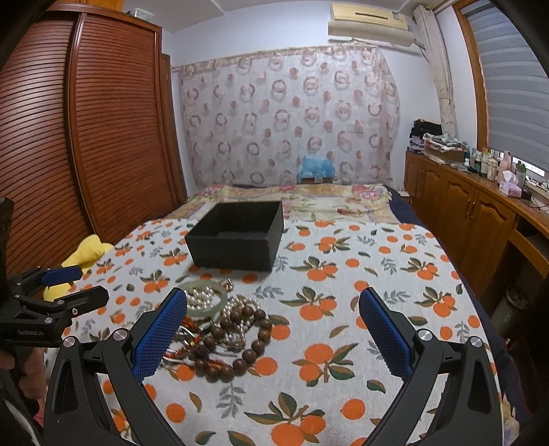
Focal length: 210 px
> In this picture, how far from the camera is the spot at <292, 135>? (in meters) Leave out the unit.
1.994
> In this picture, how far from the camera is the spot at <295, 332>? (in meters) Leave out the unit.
0.206
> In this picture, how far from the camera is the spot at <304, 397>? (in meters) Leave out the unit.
0.141
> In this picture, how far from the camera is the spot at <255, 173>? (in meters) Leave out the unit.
2.231
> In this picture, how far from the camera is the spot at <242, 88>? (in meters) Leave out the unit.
1.799
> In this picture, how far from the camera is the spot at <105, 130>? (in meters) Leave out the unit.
0.711
